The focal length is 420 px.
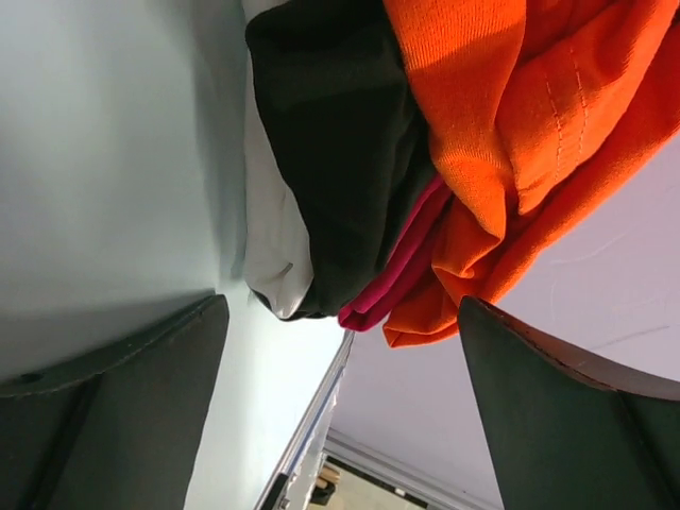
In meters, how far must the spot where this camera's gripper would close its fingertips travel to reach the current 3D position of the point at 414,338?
0.052

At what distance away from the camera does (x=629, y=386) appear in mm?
70

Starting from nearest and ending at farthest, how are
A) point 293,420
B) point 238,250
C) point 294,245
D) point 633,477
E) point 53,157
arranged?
1. point 633,477
2. point 53,157
3. point 294,245
4. point 238,250
5. point 293,420

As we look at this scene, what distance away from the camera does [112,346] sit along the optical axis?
0.098 m

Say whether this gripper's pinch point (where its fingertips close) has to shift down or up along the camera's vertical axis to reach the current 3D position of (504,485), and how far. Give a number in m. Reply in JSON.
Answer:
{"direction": "down", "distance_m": 0.045}

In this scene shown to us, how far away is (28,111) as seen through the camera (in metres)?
0.078

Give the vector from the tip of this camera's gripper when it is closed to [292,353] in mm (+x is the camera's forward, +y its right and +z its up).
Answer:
(164, -34, -60)

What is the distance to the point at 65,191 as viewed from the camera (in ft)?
0.298

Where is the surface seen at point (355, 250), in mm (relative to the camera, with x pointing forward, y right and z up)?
(127, 5, 0)

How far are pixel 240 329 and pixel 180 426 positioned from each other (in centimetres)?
9.6

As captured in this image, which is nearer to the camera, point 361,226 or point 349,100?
point 349,100

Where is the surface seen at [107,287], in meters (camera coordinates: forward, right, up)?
(0.112, -0.062, -0.010)

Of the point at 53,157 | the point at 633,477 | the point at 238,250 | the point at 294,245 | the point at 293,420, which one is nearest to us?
the point at 633,477

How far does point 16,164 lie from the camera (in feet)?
0.260

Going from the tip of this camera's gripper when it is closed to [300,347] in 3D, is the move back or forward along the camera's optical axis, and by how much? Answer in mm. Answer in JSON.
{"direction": "forward", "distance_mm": 182}

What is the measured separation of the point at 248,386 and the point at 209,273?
0.357 ft

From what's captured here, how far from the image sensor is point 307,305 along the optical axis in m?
0.156

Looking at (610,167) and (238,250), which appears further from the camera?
(238,250)

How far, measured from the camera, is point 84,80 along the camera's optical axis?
87 millimetres

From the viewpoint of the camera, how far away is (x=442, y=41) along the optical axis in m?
0.084

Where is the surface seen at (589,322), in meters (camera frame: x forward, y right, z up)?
(0.428, 0.259, -0.074)

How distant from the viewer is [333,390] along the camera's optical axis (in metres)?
0.569

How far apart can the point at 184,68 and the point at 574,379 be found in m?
0.117

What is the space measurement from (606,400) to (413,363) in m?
0.526

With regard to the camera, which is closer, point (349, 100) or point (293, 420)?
point (349, 100)

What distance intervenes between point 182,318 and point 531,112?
0.345ft

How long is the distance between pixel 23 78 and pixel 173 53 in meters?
0.039
